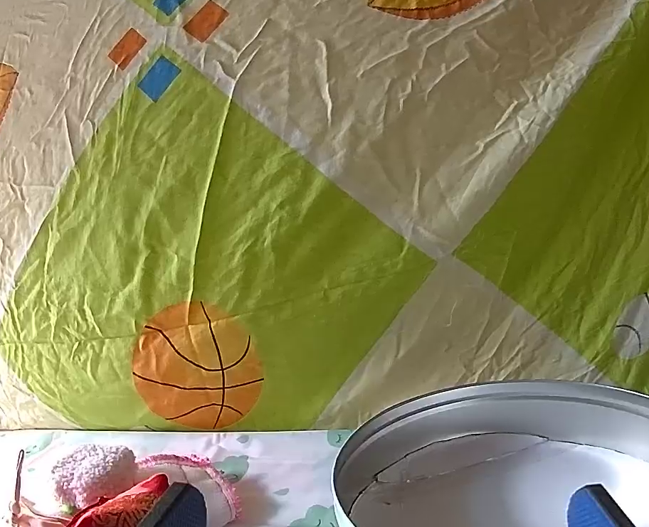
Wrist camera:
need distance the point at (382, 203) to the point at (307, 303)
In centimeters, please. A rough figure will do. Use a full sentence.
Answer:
The point at (382, 203) and the point at (307, 303) sit about 11 centimeters from each other.
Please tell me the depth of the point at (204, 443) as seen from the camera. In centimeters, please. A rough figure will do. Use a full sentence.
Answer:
The depth of the point at (204, 443) is 43 centimeters.
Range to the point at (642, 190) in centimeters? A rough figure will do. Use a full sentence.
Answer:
The distance from the camera to the point at (642, 190) is 36 centimeters.
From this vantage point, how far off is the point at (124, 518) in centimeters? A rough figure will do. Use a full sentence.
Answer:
The distance from the camera to the point at (124, 518) is 22 centimeters.
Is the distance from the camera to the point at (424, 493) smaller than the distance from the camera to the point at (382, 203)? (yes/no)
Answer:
yes
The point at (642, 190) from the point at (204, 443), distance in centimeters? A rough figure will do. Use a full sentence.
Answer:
The distance of the point at (642, 190) from the point at (204, 443) is about 54 centimeters.
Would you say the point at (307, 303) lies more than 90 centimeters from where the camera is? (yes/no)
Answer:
no
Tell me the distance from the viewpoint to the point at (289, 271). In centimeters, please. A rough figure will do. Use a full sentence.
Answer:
The z-distance from the camera to the point at (289, 271) is 39 centimeters.
